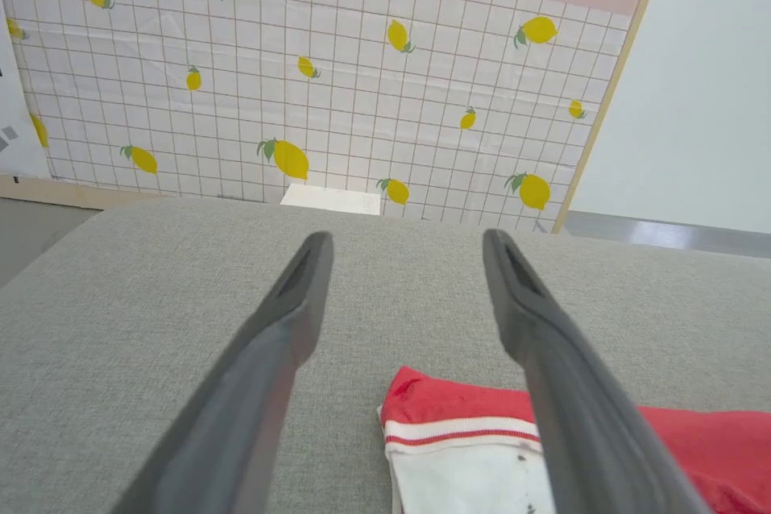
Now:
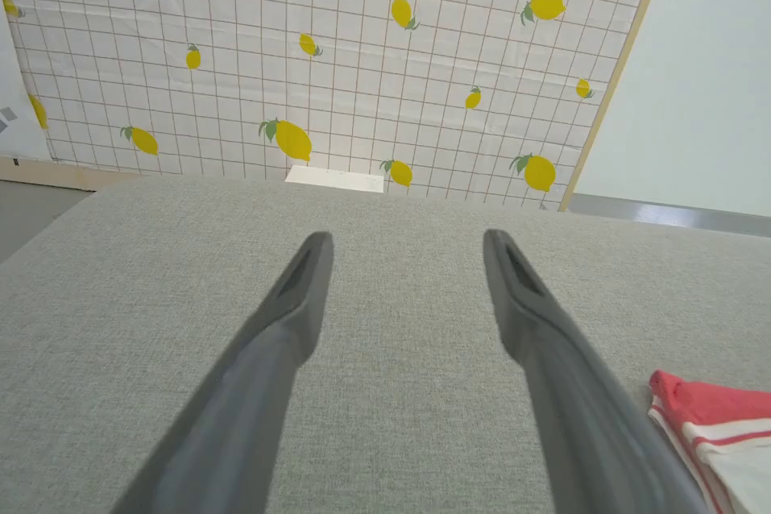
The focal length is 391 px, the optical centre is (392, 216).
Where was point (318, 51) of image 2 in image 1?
[316, 73]
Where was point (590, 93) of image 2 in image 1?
[583, 113]
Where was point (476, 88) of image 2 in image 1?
[471, 109]
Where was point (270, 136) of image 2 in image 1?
[268, 155]
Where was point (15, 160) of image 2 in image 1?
[15, 178]
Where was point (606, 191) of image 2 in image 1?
[601, 208]
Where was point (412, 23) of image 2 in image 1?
[407, 47]
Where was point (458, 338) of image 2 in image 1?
[446, 365]
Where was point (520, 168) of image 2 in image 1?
[514, 187]
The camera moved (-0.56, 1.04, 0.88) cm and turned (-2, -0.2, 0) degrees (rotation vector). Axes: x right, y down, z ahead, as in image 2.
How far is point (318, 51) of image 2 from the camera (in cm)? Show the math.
Same point in image 1: (316, 73)
Lens distortion: small
With the camera's turn undone = (316, 73) rotated by (2, 0.2, 0) degrees = (316, 57)
Disparity in y = 57 - 51 = 6 px, too small to triangulate
Depth ≈ 79.7 cm
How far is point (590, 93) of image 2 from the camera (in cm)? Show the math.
Same point in image 1: (583, 113)
Lens distortion: small
With the camera's turn undone = (583, 113) rotated by (2, 0.2, 0) degrees = (587, 98)
Disparity in y = 98 - 93 = 5 px, too small to triangulate
Depth ≈ 84.9 cm
